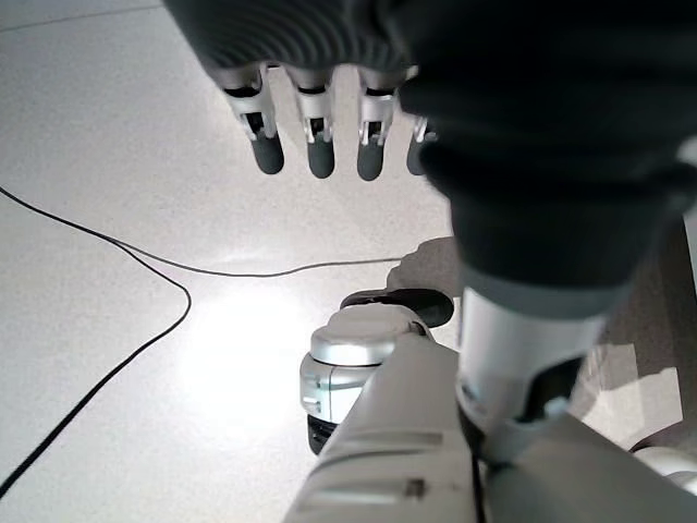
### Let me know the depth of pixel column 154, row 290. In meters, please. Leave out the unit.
0.679

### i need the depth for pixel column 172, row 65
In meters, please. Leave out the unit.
0.708

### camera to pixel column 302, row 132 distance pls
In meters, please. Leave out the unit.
0.672

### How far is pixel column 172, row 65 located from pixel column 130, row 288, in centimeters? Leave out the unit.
46.6

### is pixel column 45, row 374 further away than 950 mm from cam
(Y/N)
N

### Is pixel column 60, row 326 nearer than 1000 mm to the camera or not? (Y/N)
Y

